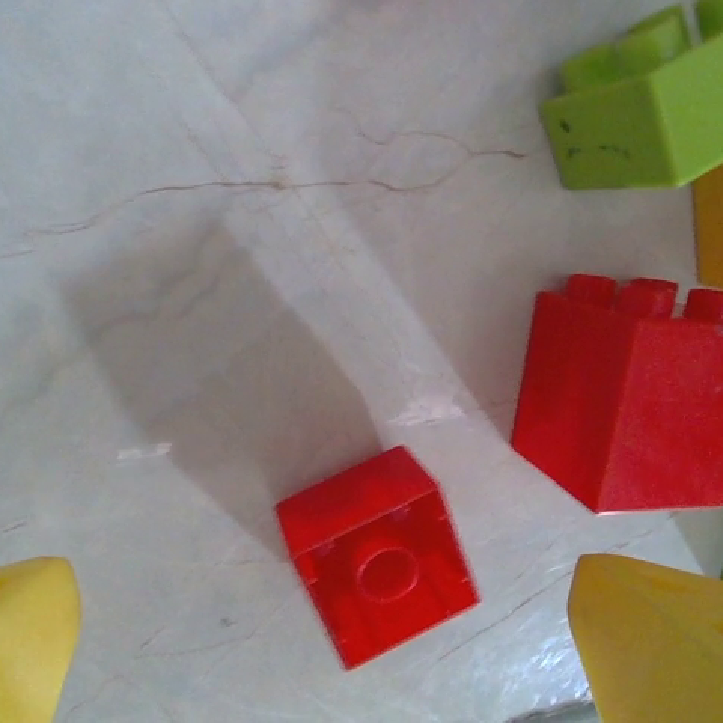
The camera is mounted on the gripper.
Question: Determine if the taller red brick seen at column 634, row 390 is positioned left of the end effector. Return JSON.
Answer: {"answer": false}

Question: Would you say the small red brick seen at column 374, row 553 is left or right of the gripper? Return JSON.
Answer: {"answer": "right"}

Question: Project the fingertip-to-taller red brick seen at column 634, row 390 vector onto the approach axis: how long is it in centimeters? Round it. Return JSON.
Answer: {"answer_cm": 3}

Question: Please report the up or down distance, in the wrist camera image, between the gripper's pointing line and the taller red brick seen at column 634, row 390. Use centimeters. Round it. Return JSON. Count down as positive.
Answer: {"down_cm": -2}

Question: What's the remaining forward stroke to the small red brick seen at column 374, row 553 in centimeters? Round it. Return JSON.
Answer: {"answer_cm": 2}

